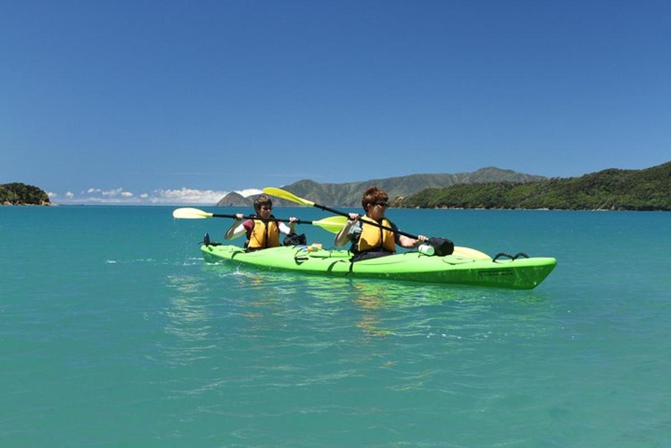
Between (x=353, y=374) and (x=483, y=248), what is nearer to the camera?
(x=353, y=374)

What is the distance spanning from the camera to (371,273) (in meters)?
13.1

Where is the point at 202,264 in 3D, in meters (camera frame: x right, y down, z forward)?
(-4.70, 1.41, 19.38)

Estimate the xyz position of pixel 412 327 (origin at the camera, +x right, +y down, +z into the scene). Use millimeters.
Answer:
(1191, 1595, 8445)

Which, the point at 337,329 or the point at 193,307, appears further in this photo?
the point at 193,307

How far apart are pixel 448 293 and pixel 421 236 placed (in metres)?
1.69

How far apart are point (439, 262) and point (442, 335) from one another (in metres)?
4.46

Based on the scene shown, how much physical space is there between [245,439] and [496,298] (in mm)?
7673

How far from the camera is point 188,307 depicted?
1041cm

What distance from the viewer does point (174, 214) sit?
18.1m

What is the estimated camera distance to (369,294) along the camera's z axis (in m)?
11.5

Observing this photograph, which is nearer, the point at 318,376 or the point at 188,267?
the point at 318,376

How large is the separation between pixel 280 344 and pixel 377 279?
237 inches

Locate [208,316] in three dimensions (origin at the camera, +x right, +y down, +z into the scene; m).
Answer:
(-2.19, 1.59, 9.48)

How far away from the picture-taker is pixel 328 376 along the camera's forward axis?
6.02 metres

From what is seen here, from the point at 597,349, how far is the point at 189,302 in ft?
24.3

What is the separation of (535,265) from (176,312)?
7.19m

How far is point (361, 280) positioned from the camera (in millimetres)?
13344

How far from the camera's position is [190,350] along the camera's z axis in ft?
23.3

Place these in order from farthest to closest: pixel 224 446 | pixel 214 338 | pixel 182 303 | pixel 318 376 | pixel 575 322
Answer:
pixel 182 303
pixel 575 322
pixel 214 338
pixel 318 376
pixel 224 446

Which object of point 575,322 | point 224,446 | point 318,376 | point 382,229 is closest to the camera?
point 224,446

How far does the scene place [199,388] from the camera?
559cm

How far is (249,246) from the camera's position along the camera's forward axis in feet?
55.4
